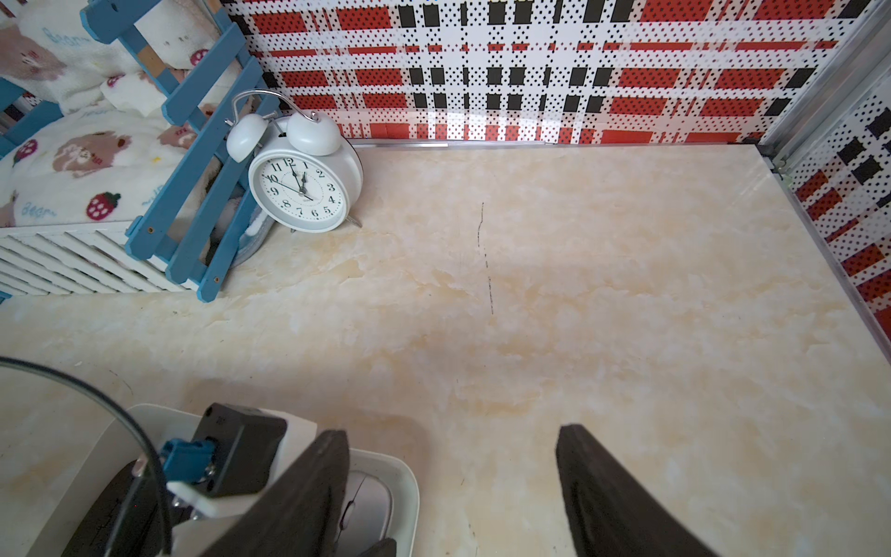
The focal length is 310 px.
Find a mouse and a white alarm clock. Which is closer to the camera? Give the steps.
Mouse: pixel (366, 509), depth ≈ 22.0 cm
White alarm clock: pixel (304, 172), depth ≈ 32.9 cm
Compare the depths: 22.0 < 32.9
Closer to the camera: mouse
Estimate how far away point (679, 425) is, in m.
0.264
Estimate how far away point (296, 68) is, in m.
0.449
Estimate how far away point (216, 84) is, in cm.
38.8
